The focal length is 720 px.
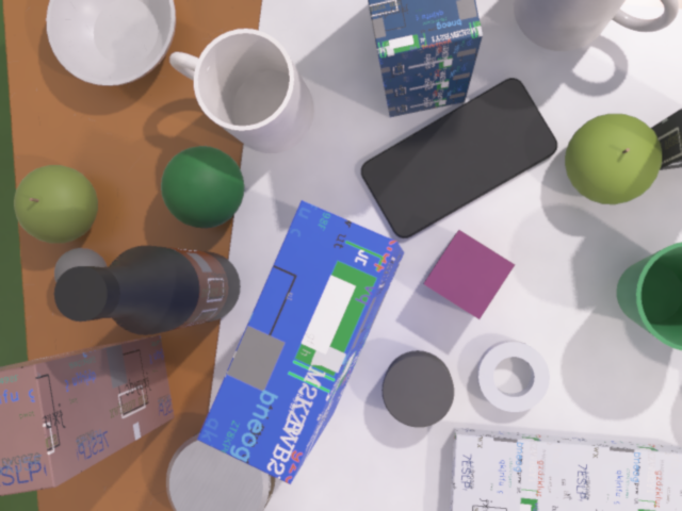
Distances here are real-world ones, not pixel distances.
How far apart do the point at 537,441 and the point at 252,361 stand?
0.889 feet

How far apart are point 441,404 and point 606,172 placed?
0.697ft

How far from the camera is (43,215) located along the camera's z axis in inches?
22.67

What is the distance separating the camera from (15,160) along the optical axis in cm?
64.2

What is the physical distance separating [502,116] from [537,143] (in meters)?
0.04

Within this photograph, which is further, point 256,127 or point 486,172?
point 486,172

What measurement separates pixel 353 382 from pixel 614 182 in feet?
0.85

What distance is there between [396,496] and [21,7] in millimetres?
538

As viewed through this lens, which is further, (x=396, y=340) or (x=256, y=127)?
(x=396, y=340)

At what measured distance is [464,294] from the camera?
545 millimetres

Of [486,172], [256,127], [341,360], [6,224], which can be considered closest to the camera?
[341,360]

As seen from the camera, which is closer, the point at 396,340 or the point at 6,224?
the point at 396,340

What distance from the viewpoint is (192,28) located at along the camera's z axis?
0.63 m

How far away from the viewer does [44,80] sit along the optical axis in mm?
641

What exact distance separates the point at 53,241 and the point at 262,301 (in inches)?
10.89

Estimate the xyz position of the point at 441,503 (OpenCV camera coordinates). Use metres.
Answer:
(0.083, 0.203, 0.592)

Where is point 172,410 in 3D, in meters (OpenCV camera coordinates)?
(-0.145, 0.133, 0.618)

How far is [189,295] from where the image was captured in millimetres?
478

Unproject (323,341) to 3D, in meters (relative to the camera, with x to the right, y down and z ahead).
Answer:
(-0.010, 0.047, 0.396)

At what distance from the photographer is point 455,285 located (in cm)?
54.6

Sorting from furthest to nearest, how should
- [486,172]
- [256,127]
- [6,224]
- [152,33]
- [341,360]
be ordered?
[6,224]
[152,33]
[486,172]
[256,127]
[341,360]

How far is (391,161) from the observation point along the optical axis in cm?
59.5

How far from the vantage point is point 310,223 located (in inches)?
15.71
